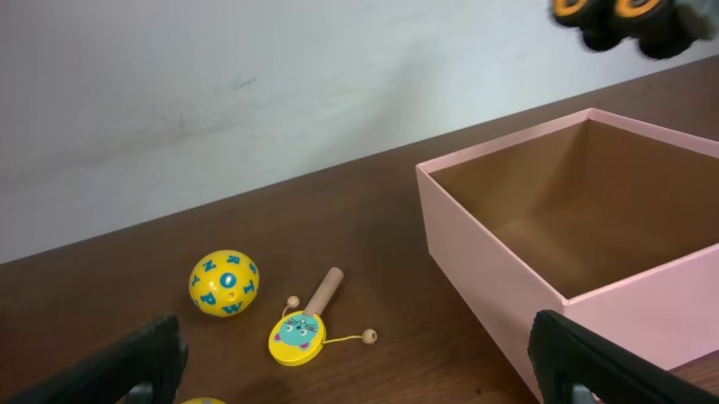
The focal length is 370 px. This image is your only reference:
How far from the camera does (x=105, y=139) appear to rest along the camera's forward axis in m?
0.537

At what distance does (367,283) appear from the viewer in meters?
0.362

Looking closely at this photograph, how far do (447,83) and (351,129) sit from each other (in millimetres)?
178

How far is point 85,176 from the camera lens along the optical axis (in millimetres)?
555

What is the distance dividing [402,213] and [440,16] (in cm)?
32.6

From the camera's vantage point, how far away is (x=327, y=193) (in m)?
0.547

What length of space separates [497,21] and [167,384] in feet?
2.130

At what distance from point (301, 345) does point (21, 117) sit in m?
0.526

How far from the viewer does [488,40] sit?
1.929ft

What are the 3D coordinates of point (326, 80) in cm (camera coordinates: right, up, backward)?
(-5.3, 19.1, -56.4)

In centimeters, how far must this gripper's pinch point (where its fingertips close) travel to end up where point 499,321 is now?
19.2

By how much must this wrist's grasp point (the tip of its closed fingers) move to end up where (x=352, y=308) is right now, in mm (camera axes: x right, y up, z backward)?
(-7, -64, -243)

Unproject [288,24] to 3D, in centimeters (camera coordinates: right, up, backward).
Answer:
(-10.4, 25.7, -52.0)

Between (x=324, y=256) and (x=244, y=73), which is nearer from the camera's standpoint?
(x=324, y=256)

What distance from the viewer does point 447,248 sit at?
1.040ft

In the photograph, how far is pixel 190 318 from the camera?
376 mm

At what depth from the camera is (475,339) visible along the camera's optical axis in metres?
0.281

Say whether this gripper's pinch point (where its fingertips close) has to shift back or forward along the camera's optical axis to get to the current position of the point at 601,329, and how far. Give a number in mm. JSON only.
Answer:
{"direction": "forward", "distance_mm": 90}

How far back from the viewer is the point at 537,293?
190 millimetres

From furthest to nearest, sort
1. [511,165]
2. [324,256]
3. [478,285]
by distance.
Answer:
[324,256] → [511,165] → [478,285]

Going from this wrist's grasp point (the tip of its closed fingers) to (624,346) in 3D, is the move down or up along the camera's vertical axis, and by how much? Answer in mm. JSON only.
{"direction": "down", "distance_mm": 45}

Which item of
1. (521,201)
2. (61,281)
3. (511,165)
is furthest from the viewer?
(61,281)

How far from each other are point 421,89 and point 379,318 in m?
0.412

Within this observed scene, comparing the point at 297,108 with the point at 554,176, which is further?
the point at 297,108

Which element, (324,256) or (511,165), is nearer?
(511,165)

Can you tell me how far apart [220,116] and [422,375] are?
46.7cm

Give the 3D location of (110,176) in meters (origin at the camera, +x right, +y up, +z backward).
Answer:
(-0.389, 0.041, -0.562)
